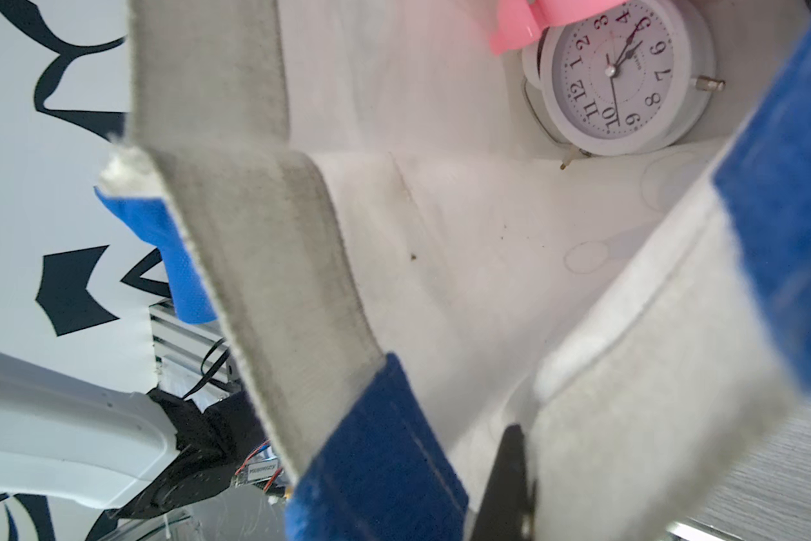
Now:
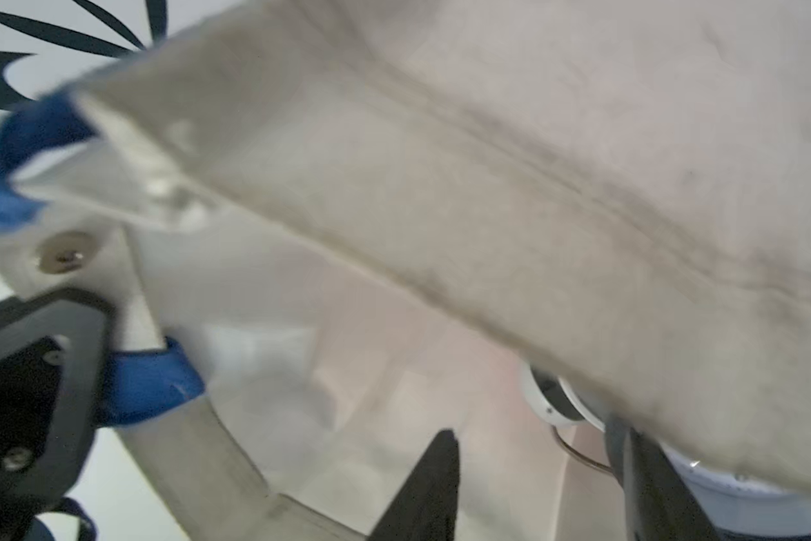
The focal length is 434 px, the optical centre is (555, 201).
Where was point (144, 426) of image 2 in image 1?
moved
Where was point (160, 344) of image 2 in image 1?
moved
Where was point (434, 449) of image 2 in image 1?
on the gripper
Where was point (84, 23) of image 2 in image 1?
out of view
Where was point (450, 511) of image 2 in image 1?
on the gripper
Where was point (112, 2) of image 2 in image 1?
out of view
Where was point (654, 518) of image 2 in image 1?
on the gripper
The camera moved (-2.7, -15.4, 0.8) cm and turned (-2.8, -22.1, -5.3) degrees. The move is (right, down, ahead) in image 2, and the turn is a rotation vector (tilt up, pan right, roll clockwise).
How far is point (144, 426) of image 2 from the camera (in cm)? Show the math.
Same point in image 1: it moved, so can't triangulate
Estimated depth ≈ 16.6 cm
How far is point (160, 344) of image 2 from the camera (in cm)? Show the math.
Same point in image 1: it moved, so can't triangulate
Estimated depth ≈ 15.5 cm
